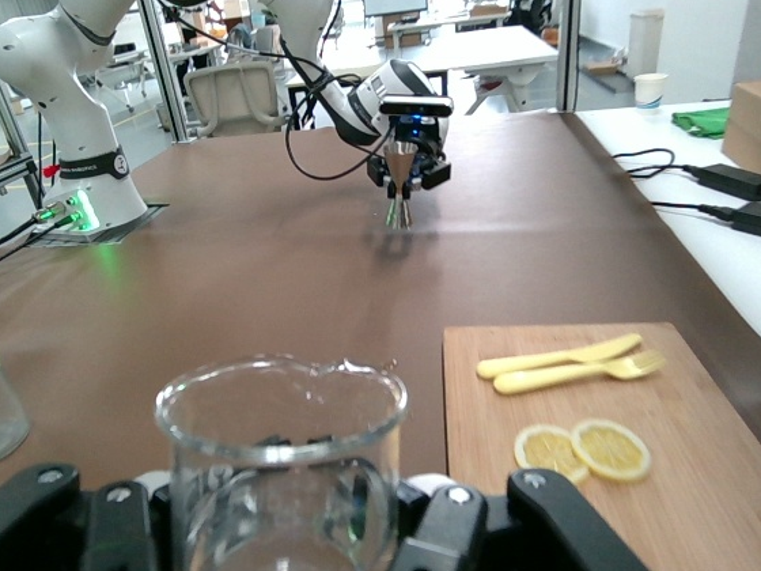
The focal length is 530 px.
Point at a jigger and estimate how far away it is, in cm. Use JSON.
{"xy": [400, 152], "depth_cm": 79.2}
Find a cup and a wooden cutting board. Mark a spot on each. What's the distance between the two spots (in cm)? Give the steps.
Cup: at (286, 472), depth ~ 10.8 cm
Wooden cutting board: at (696, 520), depth ~ 35.9 cm
Gap in the image plane ~ 29.1 cm
Depth gap = 35.9 - 10.8 = 25.1 cm
Total distance = sqrt(gap in the image plane**2 + depth gap**2) = sqrt(29.1**2 + 25.1**2) = 38.4 cm
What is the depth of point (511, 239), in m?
0.799
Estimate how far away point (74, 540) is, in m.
0.104
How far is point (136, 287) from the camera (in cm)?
81.4
